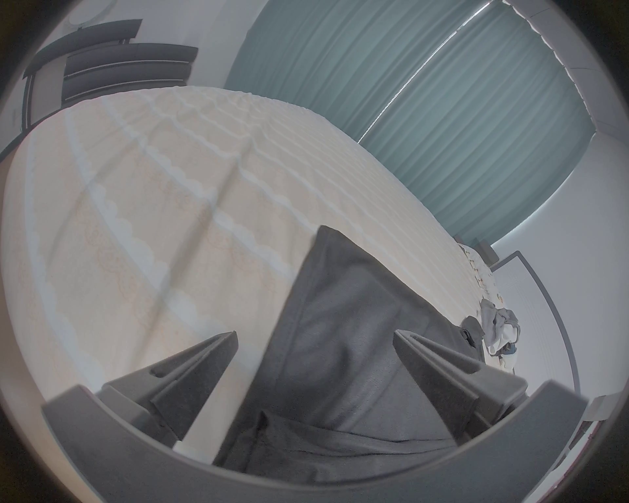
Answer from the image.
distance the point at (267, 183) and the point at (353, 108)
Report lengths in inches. 61.0 in
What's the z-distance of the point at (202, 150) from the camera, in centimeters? 17.4 cm
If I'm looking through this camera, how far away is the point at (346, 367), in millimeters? 119 mm
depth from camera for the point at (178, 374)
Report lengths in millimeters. 43 mm
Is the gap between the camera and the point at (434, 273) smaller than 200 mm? No
